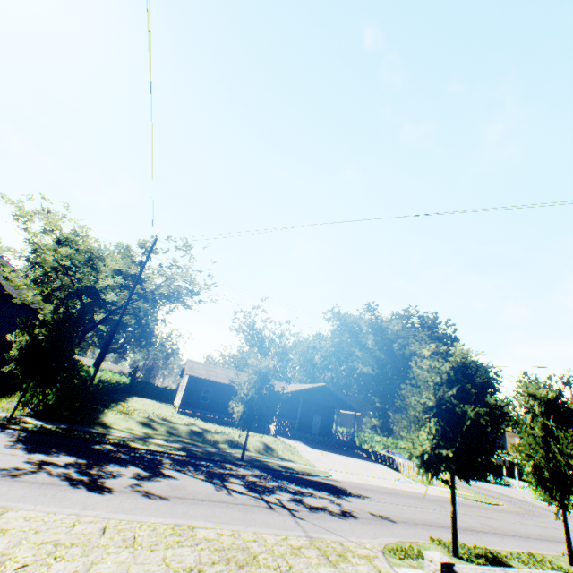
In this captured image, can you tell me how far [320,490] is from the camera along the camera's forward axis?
47.8 ft

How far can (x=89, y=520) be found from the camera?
662cm

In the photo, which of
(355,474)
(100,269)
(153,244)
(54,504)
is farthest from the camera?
(355,474)

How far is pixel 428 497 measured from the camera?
19141mm

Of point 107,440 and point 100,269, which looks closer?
point 107,440

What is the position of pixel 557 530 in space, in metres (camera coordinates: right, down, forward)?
(16.65, 15.00, 17.61)

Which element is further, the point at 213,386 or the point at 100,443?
the point at 213,386

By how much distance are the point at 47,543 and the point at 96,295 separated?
74773 mm

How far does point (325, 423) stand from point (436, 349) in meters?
31.1

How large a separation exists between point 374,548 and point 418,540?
2.51 metres

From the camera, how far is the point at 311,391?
3388cm

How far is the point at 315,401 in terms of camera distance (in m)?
33.7

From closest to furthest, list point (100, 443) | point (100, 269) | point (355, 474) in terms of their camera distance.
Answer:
point (100, 443), point (100, 269), point (355, 474)

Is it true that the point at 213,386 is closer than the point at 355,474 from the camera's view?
No

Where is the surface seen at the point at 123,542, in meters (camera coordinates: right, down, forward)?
(-3.40, 5.31, 5.96)

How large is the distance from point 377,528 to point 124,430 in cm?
1647

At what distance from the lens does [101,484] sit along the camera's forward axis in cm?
893

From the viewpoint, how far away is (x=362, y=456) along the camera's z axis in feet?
102

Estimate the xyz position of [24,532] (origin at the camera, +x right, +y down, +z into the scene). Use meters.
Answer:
(-5.12, 4.81, 5.61)

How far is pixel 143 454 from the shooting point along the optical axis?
14039 millimetres

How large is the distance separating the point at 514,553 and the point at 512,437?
157ft

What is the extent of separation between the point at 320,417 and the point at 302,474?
2216 cm

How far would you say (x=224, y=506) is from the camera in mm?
9398
